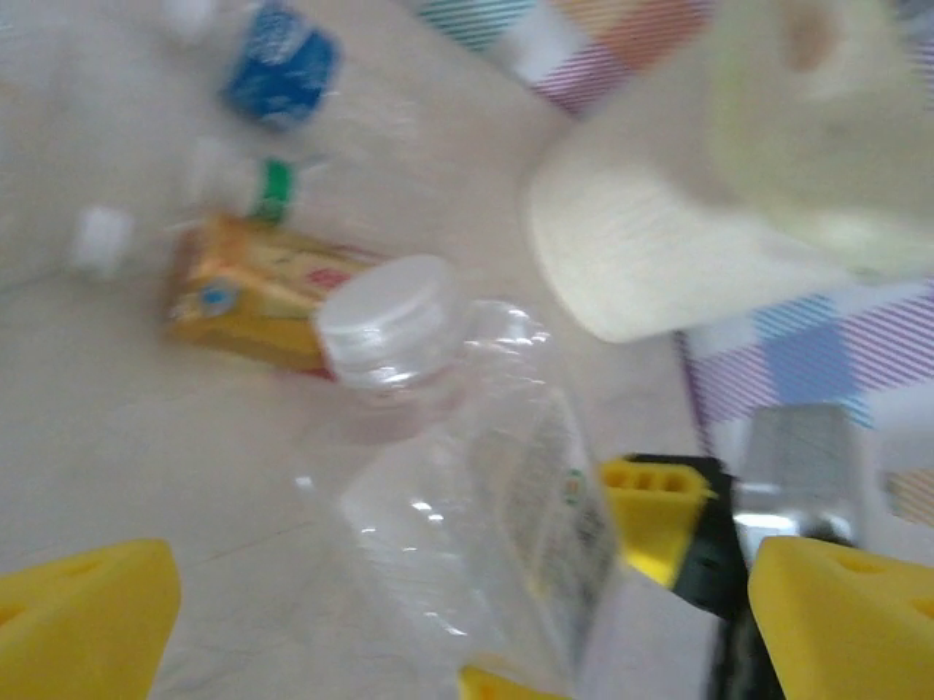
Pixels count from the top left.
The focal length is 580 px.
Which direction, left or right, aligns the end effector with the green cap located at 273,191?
Left

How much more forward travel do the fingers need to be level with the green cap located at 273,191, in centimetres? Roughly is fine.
24 centimetres

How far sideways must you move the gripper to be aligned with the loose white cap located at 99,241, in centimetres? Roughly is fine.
Left by 15 centimetres

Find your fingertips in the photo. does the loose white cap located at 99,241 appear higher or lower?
Higher

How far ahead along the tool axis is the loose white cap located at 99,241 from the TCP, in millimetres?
165 millimetres

